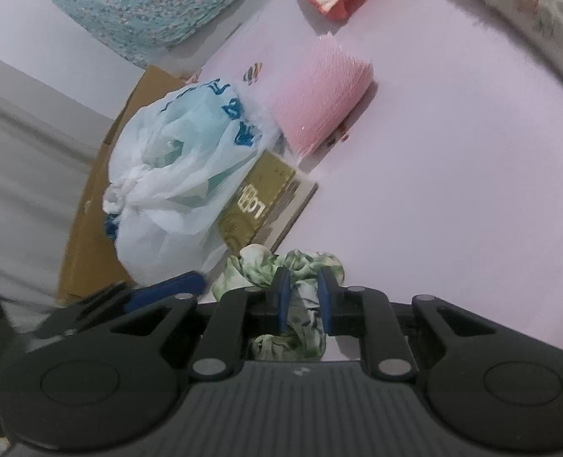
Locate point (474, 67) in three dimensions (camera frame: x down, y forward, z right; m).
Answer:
(-0.094, 0.144, 0.112)

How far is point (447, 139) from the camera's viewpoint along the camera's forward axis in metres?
0.150

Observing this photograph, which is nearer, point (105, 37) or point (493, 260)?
point (493, 260)

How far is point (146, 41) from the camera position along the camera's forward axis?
66.43 inches

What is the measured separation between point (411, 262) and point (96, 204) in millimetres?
354

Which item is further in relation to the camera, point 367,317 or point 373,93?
point 373,93

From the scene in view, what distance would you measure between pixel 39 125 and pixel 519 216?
2.113 m

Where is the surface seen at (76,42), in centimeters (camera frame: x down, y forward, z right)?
(-117.6, 149.2, -138.3)

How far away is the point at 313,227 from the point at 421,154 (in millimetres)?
86

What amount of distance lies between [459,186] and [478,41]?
0.101 metres

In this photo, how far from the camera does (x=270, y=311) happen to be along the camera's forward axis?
0.289 ft

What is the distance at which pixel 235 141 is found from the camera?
0.245m

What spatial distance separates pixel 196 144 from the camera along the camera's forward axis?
241 mm

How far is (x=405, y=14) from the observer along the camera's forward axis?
0.202m

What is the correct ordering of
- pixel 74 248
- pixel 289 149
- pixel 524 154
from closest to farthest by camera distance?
pixel 524 154
pixel 289 149
pixel 74 248

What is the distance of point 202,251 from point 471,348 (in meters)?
0.232

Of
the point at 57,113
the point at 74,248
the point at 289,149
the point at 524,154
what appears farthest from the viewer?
the point at 57,113

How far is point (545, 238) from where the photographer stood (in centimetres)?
9.9

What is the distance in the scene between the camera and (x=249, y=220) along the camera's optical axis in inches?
9.01

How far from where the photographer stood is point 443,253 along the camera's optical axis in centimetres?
13.7

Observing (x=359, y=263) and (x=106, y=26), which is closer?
(x=359, y=263)

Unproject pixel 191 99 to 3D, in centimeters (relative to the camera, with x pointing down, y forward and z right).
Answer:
(-11.3, 25.9, -8.2)

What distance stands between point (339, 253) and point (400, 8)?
0.215 meters
